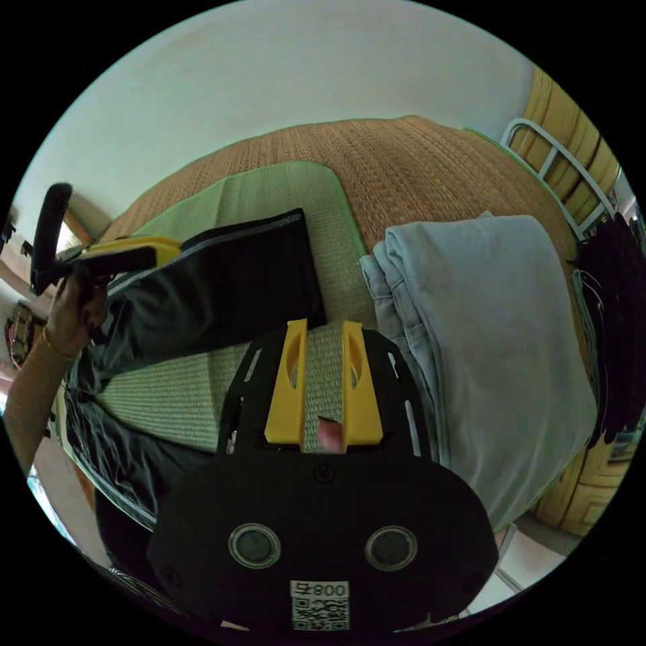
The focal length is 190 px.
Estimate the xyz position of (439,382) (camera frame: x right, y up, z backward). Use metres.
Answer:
(0.100, -0.047, -0.146)

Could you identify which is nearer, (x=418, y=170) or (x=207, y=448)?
(x=207, y=448)

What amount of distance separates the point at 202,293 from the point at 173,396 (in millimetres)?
146

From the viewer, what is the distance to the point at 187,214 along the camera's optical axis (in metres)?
0.286

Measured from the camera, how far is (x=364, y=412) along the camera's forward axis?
68 mm

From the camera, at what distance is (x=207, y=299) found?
22.0cm

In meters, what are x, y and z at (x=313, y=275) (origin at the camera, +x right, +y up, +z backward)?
(-0.013, 0.062, -0.218)

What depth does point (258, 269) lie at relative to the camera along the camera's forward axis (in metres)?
0.226

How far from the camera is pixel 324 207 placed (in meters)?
0.247

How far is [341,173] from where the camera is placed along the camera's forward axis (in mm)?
264

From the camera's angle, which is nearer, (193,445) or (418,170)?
(193,445)

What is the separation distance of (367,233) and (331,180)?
13.2cm

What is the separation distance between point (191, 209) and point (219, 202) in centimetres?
7.8

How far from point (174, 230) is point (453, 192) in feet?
1.722

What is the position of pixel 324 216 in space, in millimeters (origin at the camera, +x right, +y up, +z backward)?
(-1, 158, -243)

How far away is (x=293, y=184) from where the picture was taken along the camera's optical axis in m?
0.267

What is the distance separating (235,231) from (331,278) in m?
0.156

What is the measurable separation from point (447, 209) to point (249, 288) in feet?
1.027

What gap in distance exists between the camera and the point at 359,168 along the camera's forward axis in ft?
0.867

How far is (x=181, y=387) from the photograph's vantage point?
0.203 meters
